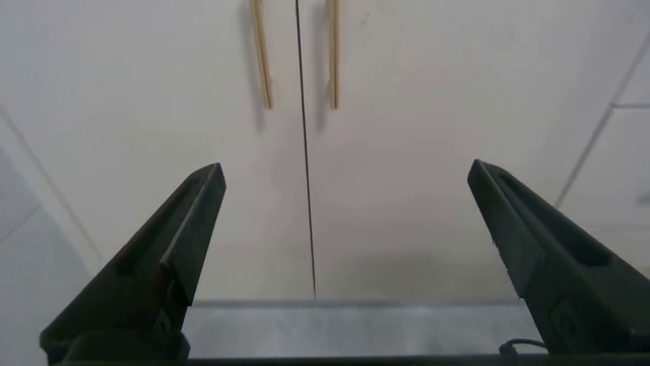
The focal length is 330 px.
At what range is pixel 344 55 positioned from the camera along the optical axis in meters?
0.38

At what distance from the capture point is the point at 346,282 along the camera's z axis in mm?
669

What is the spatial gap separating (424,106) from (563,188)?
0.28 metres

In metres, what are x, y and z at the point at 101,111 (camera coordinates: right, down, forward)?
(-0.287, -0.100, 0.425)

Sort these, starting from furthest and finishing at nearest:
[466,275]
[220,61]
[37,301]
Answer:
1. [466,275]
2. [37,301]
3. [220,61]

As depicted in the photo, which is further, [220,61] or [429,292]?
[429,292]

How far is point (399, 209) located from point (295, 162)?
0.19 meters

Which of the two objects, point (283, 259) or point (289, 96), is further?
point (283, 259)

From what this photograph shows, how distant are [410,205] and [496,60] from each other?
0.24 m

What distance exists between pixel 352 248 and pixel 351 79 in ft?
1.03

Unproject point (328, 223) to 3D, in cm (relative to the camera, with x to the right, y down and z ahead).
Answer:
(1.2, 5.9, 55.9)

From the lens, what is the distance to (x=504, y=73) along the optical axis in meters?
0.40

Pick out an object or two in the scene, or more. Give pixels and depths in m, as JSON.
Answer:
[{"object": "cabinet doors", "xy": [406, 151], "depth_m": 0.467}]

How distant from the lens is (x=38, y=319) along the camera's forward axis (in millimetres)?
522

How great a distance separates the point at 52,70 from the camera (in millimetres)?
391

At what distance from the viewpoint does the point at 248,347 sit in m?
0.74

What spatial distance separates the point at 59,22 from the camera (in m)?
0.36

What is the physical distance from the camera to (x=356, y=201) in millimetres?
529
